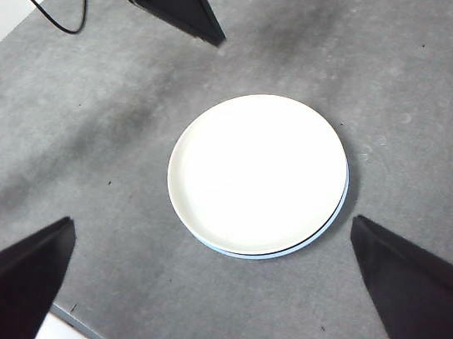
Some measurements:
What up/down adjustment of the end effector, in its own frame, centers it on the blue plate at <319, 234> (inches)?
6.2 down
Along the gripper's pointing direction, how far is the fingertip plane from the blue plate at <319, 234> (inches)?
8.5
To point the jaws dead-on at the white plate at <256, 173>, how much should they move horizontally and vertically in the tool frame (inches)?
2.1 right / 5.2 down
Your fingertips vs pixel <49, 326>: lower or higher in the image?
higher
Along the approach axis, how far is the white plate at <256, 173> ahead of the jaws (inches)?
11.9
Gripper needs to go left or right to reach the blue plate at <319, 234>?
right
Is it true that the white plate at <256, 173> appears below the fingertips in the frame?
no
